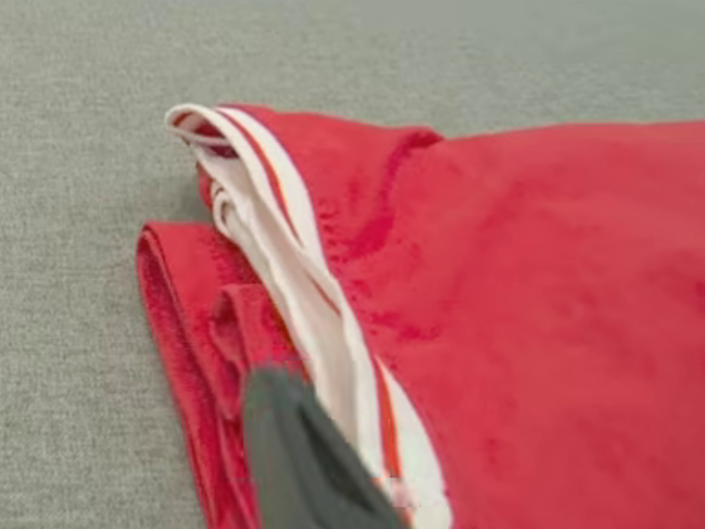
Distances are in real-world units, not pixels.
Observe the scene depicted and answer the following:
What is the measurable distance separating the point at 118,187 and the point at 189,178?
0.074 feet

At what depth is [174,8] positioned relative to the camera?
1.286 ft

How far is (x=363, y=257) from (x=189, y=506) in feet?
0.231

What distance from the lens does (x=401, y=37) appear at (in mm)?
391

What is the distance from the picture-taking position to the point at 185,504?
0.181 meters

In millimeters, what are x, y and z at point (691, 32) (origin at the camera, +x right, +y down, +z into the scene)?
(139, -99, 457)

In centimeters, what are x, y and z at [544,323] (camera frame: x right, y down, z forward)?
(3.7, 1.2, 20.2)

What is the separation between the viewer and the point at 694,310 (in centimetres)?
21.0

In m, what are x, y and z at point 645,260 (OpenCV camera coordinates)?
(0.059, 0.000, 0.218)

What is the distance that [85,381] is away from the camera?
197mm

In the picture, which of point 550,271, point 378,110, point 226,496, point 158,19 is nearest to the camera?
point 226,496

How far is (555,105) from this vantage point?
13.95 inches

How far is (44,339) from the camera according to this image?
0.668ft

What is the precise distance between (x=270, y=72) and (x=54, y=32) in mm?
87

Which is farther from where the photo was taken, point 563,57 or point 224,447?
point 563,57

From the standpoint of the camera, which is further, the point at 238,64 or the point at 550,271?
the point at 238,64

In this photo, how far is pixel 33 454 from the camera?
0.178 meters

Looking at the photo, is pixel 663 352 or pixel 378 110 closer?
pixel 663 352

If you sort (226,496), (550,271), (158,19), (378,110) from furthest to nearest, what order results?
1. (158,19)
2. (378,110)
3. (550,271)
4. (226,496)

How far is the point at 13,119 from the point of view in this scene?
0.278 metres

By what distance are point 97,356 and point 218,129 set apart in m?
0.063

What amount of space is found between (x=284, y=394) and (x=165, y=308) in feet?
0.385
